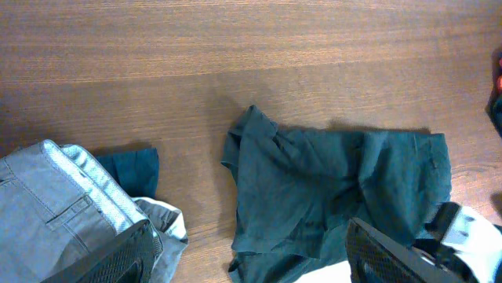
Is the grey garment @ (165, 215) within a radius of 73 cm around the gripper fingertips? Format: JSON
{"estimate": true}
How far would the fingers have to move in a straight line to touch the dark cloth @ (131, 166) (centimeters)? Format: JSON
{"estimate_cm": 31.7}
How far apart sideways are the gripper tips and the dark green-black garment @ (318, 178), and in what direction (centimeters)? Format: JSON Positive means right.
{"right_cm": 11.4}
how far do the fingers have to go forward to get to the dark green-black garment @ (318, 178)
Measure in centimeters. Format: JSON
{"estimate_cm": 29.5}
